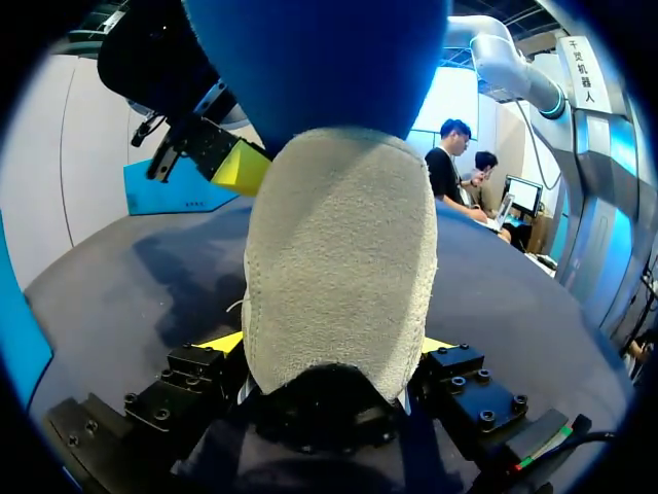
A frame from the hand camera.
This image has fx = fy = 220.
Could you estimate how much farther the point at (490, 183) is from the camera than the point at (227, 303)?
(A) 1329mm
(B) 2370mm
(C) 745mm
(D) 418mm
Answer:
(A)
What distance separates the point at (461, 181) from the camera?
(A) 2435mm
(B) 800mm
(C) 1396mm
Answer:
(C)
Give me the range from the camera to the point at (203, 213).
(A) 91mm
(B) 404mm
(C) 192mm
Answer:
(B)
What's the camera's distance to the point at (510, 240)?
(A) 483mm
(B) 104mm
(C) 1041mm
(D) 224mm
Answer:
(C)
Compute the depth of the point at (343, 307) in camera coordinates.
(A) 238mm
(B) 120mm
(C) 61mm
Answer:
(C)
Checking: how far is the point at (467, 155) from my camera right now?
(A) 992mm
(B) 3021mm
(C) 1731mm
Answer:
(C)
